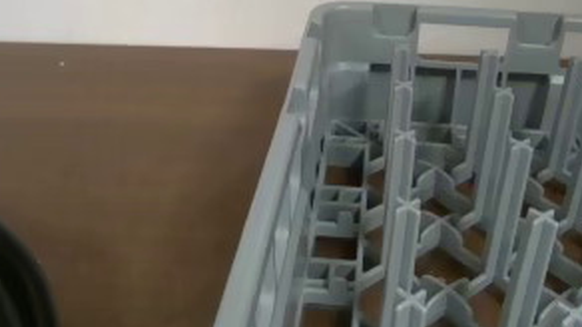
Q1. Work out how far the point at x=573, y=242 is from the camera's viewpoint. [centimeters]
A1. Around 37.9 cm.

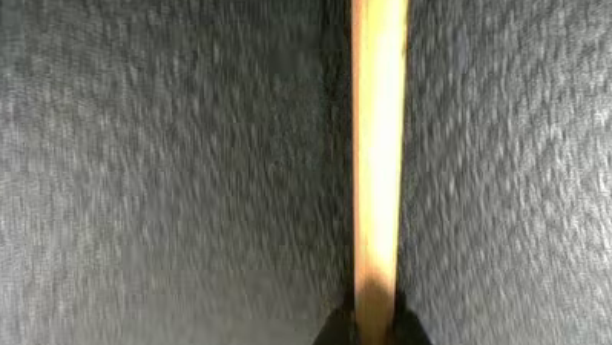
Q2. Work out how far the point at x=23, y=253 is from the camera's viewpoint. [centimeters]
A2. Around 9.7 cm.

